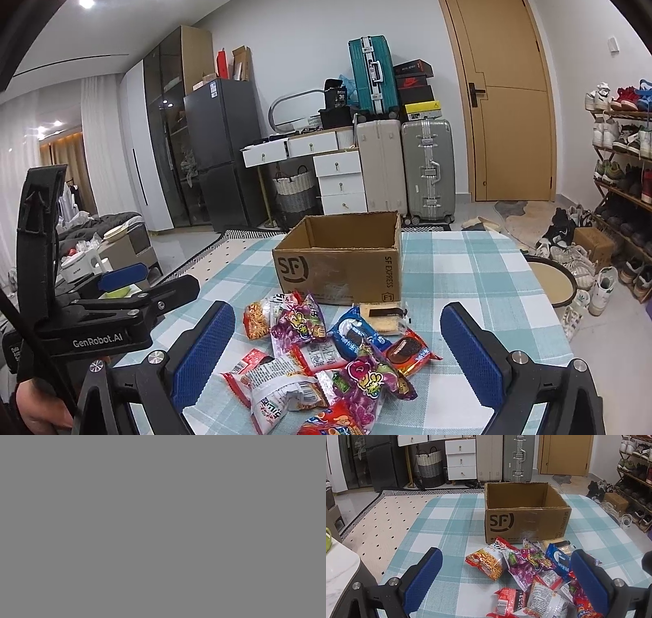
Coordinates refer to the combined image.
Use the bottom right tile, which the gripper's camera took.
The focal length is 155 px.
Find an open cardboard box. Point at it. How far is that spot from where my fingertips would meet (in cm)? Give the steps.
Where the fingertips would meet: pixel (506, 545), depth ≈ 13.1 cm
Open cardboard box: pixel (526, 518), depth ≈ 37.0 cm
Ahead = object depth − fingertip depth = 37.0 − 13.1 = 23.9 cm
Right of the fingertips ≈ 4.9 cm
Down from the fingertips ≈ -0.4 cm
Straight-line distance = √(ahead² + right² + down²) = √(23.9² + 4.9² + (-0.4)²) = 24.4 cm
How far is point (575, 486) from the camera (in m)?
2.019
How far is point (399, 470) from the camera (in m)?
1.736
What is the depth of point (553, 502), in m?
0.448
